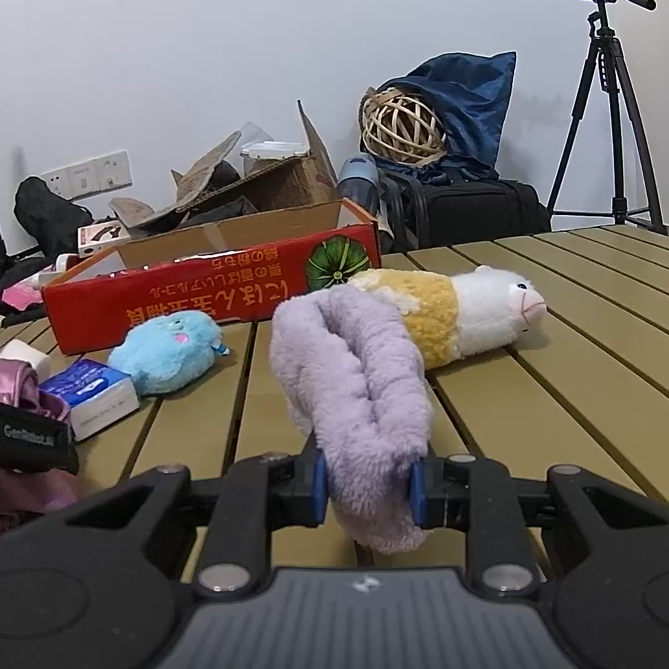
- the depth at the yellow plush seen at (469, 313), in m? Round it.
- 0.28 meters.
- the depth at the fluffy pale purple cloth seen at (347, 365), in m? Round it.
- 0.14 meters.
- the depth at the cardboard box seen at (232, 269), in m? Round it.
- 0.41 meters.
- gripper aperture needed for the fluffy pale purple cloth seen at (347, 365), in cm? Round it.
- 3 centimeters.
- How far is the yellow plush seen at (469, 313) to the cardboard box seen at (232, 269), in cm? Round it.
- 23 centimeters.
